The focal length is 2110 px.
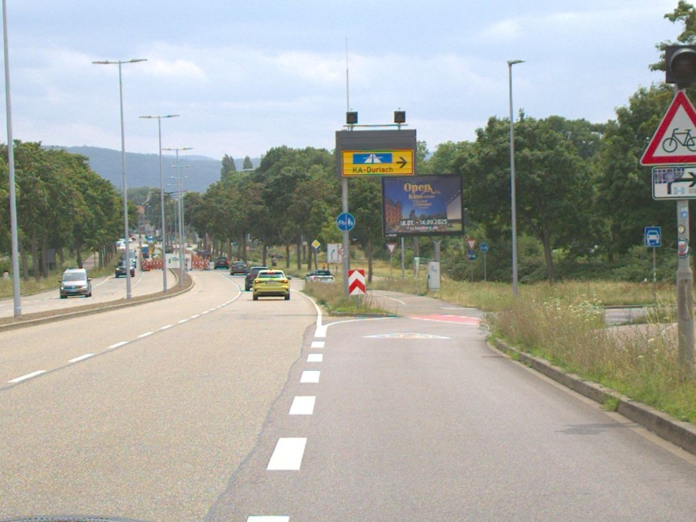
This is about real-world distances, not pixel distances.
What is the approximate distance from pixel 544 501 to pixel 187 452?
14.0ft

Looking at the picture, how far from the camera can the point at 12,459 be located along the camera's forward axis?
53.6 feet

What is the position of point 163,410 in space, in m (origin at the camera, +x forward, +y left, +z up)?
(22.16, 1.94, -1.56)

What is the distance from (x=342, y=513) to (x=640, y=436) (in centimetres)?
686

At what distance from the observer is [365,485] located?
573 inches

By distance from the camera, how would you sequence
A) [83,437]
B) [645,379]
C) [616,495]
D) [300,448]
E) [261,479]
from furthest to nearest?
[645,379]
[83,437]
[300,448]
[261,479]
[616,495]

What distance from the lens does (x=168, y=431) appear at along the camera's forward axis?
63.7ft

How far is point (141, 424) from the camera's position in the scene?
66.3 feet

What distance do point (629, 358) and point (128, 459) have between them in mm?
9386

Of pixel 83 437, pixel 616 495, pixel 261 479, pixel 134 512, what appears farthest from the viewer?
pixel 83 437

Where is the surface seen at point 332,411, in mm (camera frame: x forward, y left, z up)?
(22191, 168, -1564)

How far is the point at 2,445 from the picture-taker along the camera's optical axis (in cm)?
1773

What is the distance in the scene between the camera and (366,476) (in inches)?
603

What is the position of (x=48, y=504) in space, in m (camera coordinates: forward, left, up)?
(13.30, 1.89, -1.53)

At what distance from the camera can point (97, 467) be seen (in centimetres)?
1579

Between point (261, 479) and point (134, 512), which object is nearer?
point (134, 512)

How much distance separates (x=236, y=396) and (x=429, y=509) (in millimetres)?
11507

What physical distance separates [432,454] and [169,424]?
379 cm

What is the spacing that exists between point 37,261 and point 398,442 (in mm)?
38721

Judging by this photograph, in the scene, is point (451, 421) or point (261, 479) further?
point (451, 421)

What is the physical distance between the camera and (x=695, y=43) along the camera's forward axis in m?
69.3

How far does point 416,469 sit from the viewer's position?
15859 mm

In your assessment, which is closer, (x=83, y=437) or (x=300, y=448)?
(x=300, y=448)
